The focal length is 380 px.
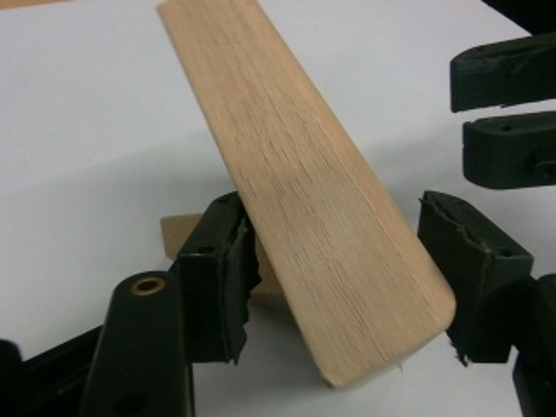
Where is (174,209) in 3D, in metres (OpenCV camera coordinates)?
(-0.056, 0.000, 0.209)

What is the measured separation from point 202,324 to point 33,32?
29.3 cm

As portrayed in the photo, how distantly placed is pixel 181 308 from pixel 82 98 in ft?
0.74

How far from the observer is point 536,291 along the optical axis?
0.07 m

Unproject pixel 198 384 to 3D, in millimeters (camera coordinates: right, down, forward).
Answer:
(-33, 75, 161)

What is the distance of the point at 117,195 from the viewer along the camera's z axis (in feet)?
0.69

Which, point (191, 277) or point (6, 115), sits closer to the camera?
point (191, 277)

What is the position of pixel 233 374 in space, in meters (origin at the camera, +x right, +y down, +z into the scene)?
(-0.019, 0.072, 0.165)

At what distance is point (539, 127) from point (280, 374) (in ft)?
0.45

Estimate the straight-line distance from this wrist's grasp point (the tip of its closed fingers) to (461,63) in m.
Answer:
0.08

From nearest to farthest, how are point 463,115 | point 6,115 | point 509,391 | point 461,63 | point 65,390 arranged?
point 65,390, point 461,63, point 509,391, point 6,115, point 463,115

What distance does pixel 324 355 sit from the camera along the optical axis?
3.07 inches

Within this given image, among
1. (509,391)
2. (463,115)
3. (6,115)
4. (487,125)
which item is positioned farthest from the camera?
(463,115)

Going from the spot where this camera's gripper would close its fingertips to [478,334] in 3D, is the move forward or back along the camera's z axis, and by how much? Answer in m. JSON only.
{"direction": "back", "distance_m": 0.039}

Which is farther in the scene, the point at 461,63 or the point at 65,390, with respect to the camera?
the point at 461,63

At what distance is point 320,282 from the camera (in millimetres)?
84

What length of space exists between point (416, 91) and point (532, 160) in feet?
0.72

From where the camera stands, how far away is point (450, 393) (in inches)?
6.80

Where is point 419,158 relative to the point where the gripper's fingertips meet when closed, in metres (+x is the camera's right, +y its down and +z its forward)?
(0.082, -0.042, 0.146)

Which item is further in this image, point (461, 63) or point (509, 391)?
point (509, 391)

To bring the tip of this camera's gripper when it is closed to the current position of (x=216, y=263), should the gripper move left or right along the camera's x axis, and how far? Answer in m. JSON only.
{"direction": "left", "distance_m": 0.029}

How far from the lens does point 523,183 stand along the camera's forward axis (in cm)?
10.9

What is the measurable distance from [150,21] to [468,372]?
1.065 feet

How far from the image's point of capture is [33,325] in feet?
0.55

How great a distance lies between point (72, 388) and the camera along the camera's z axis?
0.06 meters

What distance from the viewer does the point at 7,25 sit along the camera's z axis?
27.5cm

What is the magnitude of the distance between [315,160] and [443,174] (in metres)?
0.19
